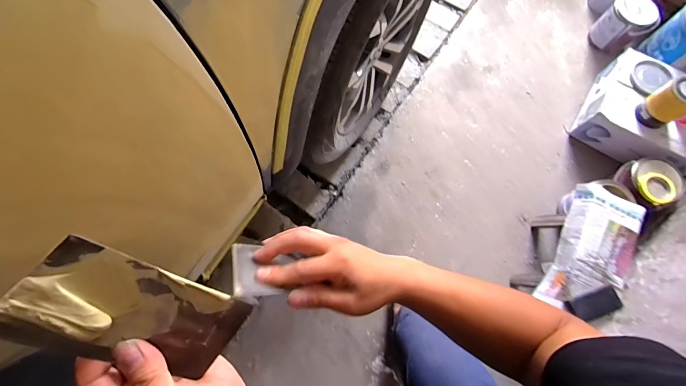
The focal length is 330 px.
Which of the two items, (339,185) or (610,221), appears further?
(339,185)

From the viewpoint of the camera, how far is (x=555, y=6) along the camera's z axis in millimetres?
1465

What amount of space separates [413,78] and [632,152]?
829 millimetres

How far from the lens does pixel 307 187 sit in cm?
125.0

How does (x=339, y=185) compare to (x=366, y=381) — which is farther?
(x=339, y=185)

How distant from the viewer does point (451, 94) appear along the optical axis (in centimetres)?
133.8

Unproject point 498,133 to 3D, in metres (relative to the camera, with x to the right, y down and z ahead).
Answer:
(0.598, -0.230, 1.287)

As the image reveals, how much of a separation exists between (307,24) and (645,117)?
4.164 feet

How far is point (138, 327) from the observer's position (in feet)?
0.733

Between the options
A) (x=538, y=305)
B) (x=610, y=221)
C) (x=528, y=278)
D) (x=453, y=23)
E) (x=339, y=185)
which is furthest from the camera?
(x=453, y=23)

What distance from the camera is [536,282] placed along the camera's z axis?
3.402ft

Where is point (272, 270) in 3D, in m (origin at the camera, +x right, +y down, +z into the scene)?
(-0.068, 0.074, 0.321)

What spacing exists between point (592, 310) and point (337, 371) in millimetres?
739

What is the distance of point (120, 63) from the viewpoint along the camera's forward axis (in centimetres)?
24.7

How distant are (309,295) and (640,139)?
134.5 cm

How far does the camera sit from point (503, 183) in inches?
48.77

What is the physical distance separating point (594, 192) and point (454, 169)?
1.386ft

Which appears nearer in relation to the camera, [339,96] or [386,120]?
[339,96]

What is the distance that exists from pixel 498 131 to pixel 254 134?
1079 mm

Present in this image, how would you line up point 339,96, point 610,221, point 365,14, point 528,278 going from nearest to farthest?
point 365,14 < point 339,96 < point 610,221 < point 528,278

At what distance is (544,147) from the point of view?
1.272 metres

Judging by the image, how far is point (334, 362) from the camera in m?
1.065

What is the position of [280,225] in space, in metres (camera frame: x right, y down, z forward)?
(-0.224, 0.118, 1.206)
